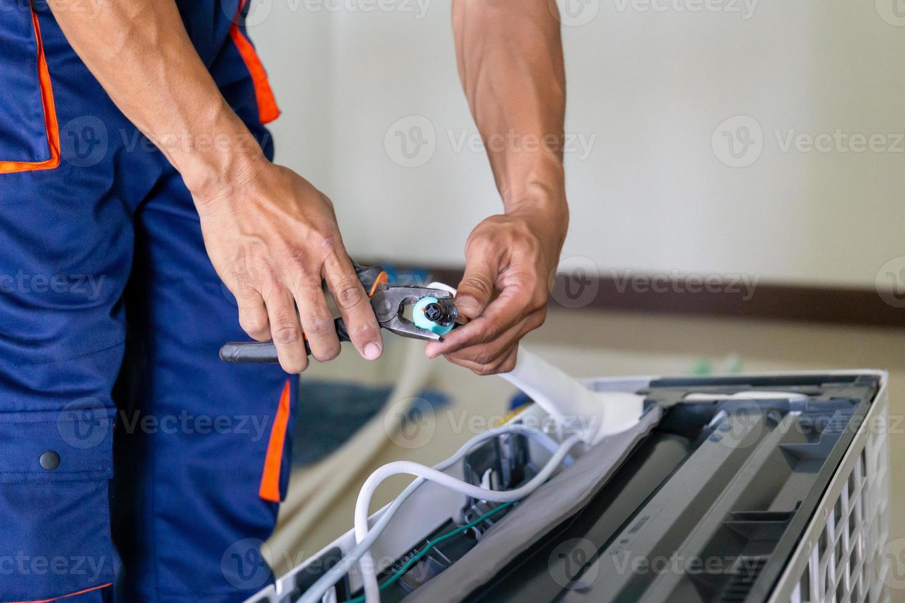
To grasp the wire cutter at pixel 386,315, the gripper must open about 1.9 in.
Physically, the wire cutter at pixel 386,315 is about 6.9 in in length.
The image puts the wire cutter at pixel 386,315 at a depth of 35.8 in.
